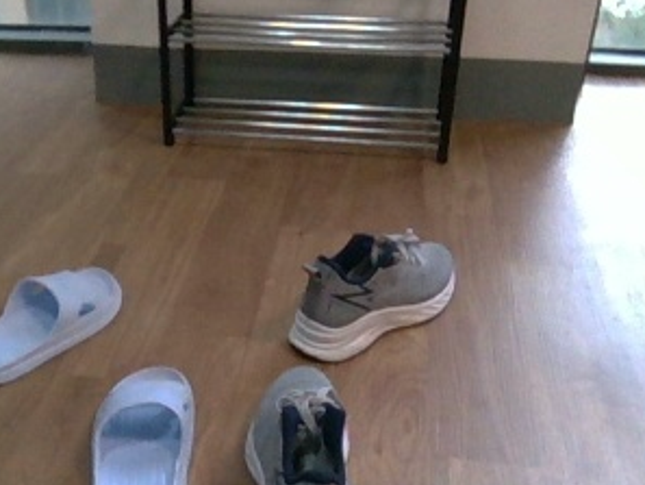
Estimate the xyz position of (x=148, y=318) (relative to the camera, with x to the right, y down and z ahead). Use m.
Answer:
(-0.216, 0.095, 1.062)

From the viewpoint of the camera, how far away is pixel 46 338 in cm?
95.7

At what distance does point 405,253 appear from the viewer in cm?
105.0

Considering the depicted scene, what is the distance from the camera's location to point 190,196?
4.552 feet

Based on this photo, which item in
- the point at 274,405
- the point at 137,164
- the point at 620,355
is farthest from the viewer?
the point at 137,164

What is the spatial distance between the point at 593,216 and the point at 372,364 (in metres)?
0.559

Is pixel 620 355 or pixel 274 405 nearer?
pixel 274 405

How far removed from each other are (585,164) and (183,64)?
759 millimetres

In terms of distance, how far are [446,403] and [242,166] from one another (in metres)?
0.700

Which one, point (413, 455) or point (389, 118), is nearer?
point (413, 455)

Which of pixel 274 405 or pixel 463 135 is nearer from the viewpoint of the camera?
pixel 274 405

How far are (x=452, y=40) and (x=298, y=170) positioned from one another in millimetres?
359

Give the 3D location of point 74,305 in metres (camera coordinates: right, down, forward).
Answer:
(-0.290, 0.073, 0.989)

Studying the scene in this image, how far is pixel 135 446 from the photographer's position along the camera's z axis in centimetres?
80.3

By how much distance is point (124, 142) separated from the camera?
1.592 m

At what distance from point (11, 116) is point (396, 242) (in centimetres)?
97.9

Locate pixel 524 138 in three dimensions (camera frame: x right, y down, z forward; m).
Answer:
(0.368, -0.188, 1.677)

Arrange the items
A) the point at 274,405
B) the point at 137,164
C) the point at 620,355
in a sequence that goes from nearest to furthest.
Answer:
the point at 274,405 → the point at 620,355 → the point at 137,164

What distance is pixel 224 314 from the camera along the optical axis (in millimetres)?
1078

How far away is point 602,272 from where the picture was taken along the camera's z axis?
1224 millimetres

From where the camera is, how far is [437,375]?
0.983m

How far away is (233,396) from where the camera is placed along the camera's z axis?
930mm

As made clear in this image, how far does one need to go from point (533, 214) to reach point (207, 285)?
53.7cm
